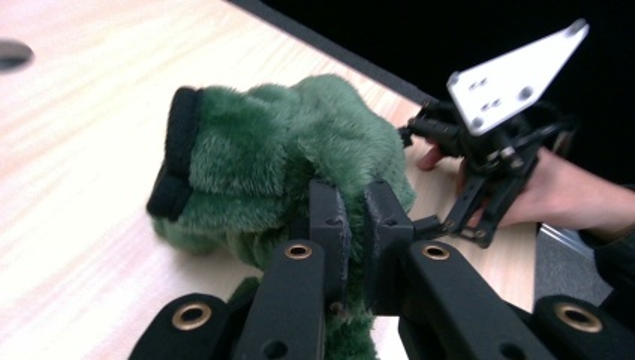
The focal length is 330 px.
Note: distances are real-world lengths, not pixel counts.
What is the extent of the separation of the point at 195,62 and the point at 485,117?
292 mm

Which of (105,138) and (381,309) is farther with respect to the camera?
(105,138)

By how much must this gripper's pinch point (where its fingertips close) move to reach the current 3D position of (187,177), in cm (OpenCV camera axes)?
(-5.5, -0.8, 0.1)

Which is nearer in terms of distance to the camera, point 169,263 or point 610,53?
point 169,263

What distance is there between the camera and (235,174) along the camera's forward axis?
0.113m

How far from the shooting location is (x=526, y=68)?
20.8cm

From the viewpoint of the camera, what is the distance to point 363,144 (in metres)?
0.106

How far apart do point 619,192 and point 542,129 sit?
120 mm

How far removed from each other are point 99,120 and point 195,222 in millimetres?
221

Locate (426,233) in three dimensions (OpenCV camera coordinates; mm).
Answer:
(84, 41, 253)

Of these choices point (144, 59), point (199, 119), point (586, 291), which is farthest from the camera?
point (586, 291)

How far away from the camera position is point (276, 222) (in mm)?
121

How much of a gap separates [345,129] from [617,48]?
1.123 meters

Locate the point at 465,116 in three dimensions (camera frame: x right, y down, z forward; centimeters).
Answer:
(9.9, -4.3, 21.8)

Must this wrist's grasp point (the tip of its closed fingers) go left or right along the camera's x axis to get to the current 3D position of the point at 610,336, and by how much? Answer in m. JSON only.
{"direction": "right", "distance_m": 0.036}

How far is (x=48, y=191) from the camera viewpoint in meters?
0.230

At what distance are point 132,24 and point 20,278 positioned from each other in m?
0.286

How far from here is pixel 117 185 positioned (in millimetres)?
245

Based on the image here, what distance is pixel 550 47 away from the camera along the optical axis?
0.677ft

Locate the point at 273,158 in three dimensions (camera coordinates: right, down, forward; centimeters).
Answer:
(-1.5, -0.7, 11.0)

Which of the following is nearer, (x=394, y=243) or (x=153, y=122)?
(x=394, y=243)

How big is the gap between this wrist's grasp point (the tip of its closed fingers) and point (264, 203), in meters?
0.029

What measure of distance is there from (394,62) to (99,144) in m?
1.135

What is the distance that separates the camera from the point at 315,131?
111mm

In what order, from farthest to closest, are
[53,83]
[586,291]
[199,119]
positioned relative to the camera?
[586,291] → [53,83] → [199,119]

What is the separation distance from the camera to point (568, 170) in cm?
26.9

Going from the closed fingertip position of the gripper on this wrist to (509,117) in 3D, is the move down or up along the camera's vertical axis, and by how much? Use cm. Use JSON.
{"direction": "up", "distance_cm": 4.7}
